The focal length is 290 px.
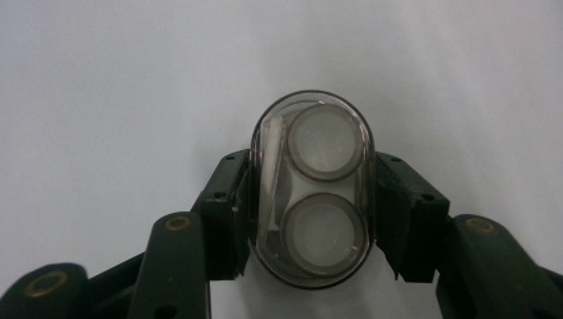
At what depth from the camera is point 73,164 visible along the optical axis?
0.112 m

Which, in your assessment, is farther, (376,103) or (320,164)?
(376,103)

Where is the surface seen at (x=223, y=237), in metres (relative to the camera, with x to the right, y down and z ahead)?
(-0.014, 0.020, 0.073)

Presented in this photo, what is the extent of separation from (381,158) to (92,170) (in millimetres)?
107

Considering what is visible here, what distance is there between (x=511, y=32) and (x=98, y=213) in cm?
18.5

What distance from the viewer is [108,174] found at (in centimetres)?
11.2

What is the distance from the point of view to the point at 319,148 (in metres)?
0.080

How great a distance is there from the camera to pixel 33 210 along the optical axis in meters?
0.109

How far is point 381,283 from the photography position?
0.110m

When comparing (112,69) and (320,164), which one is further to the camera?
(112,69)

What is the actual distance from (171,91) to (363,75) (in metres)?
0.078

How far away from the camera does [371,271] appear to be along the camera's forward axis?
11.0cm

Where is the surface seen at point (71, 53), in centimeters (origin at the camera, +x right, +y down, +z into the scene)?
(-8.6, -4.3, 11.7)

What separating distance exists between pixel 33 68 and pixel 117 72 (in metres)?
0.034

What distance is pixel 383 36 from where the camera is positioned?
12.1cm

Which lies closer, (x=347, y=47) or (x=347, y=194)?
(x=347, y=194)

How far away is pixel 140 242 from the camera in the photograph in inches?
4.29
